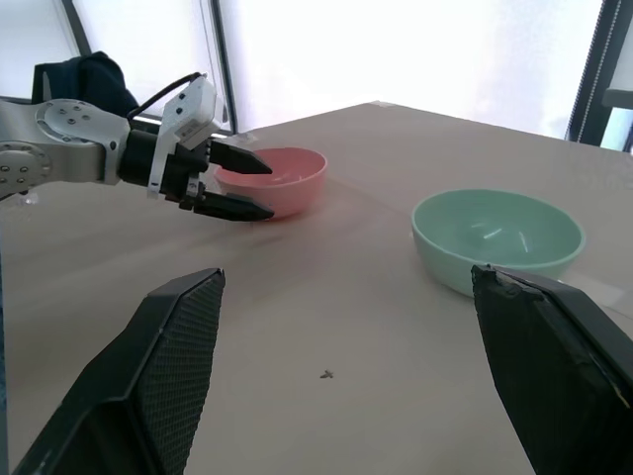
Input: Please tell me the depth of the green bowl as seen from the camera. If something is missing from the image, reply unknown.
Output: 36.1cm
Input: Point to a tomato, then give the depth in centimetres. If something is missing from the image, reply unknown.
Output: unknown
